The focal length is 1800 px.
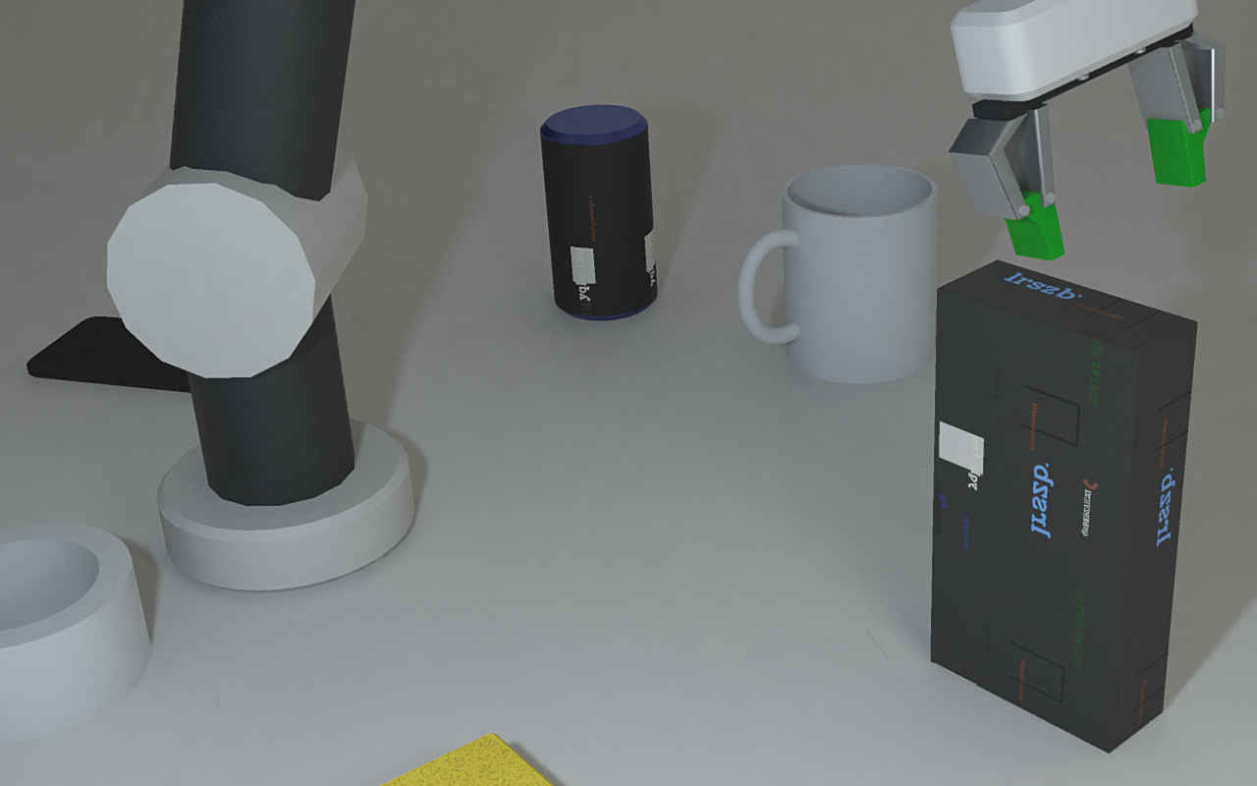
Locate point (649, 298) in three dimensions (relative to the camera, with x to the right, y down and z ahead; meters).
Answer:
(0.013, -0.060, 1.131)

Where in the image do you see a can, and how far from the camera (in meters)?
(599,211), 1.089 meters

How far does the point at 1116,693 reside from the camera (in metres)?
0.71

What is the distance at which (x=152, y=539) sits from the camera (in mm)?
918

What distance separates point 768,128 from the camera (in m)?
1.44

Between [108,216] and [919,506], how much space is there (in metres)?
0.72

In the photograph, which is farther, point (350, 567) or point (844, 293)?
point (844, 293)

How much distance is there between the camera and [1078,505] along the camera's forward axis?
0.69m

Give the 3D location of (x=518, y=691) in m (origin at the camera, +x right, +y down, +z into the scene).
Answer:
(-0.048, 0.130, 0.783)

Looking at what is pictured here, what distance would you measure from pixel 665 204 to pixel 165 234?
0.56 m

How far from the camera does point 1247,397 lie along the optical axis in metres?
0.98

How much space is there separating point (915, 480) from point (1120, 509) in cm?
25.6

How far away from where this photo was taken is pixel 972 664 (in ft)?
2.50

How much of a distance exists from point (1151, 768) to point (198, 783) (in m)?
0.39

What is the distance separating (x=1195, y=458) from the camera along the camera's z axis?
3.044 feet

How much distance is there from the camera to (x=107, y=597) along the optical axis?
78.1 centimetres

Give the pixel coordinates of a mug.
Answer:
(852, 273)

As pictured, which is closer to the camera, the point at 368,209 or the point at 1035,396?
the point at 1035,396
